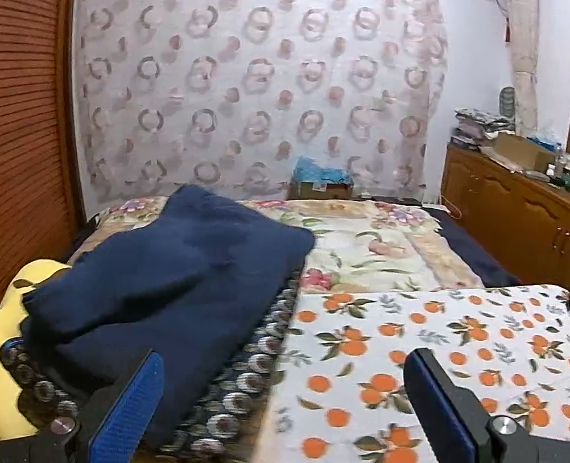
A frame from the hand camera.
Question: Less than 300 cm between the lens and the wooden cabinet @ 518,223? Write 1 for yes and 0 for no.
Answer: 1

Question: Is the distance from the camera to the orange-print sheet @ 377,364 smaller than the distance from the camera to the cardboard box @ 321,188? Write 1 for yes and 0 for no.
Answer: 1

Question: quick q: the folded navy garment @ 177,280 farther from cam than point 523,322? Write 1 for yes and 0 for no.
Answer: 0

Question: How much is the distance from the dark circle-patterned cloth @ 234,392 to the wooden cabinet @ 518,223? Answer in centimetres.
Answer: Taking depth into account, the dark circle-patterned cloth @ 234,392 and the wooden cabinet @ 518,223 are 178.4 cm apart.

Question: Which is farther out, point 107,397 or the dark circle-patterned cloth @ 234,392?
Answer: Looking at point 107,397 and the dark circle-patterned cloth @ 234,392, the one further back is the dark circle-patterned cloth @ 234,392.

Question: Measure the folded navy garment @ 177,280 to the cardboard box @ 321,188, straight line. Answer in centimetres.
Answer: The cardboard box @ 321,188 lies at a distance from the folded navy garment @ 177,280 of about 171.5 cm.

